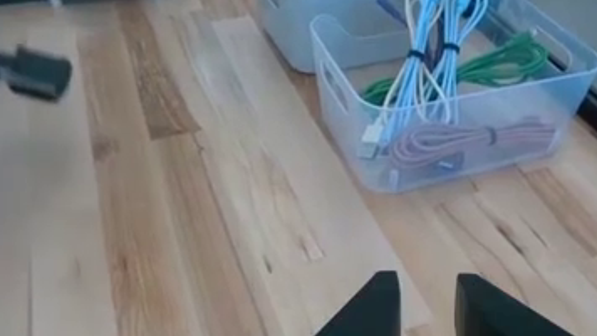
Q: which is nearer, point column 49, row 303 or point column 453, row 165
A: point column 49, row 303
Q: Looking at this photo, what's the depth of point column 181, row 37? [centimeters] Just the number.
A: 58
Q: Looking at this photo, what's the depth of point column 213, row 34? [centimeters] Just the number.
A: 59
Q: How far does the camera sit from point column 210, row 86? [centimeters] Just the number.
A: 51
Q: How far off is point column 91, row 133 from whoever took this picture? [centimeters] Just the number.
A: 47
